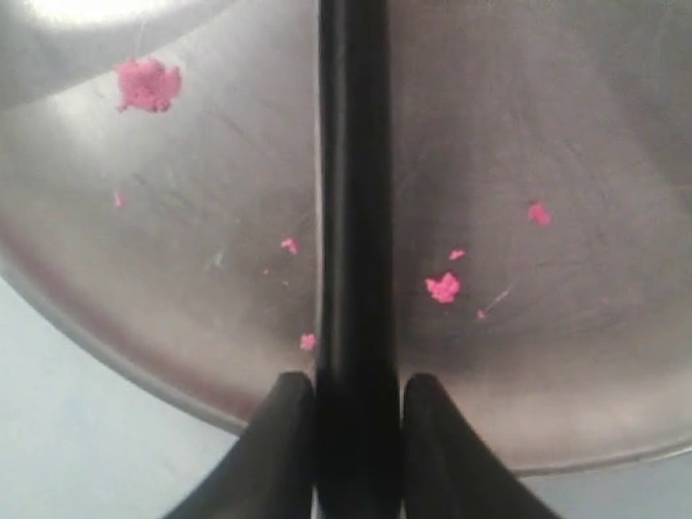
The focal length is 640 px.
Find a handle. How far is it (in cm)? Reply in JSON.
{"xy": [359, 435], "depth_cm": 10.0}
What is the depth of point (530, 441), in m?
0.13
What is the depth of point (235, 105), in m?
0.13
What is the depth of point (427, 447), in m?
0.09
